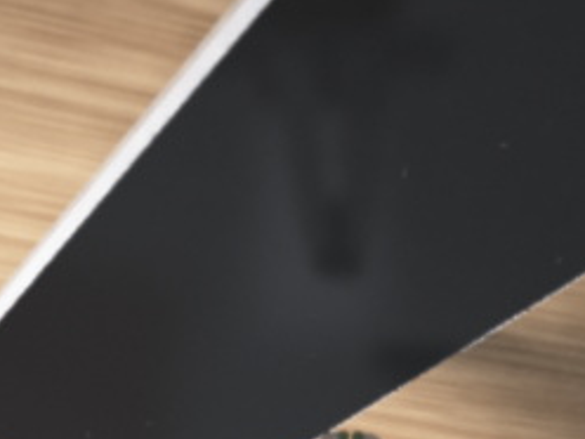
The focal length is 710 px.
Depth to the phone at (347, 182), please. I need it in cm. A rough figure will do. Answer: 11 cm
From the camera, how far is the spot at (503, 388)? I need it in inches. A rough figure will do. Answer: 6 in
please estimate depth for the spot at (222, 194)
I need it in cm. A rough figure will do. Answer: 12 cm
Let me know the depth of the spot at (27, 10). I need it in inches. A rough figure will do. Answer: 4 in
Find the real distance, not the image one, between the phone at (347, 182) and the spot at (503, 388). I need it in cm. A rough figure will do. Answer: 8 cm
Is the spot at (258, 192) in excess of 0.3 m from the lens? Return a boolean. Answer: false
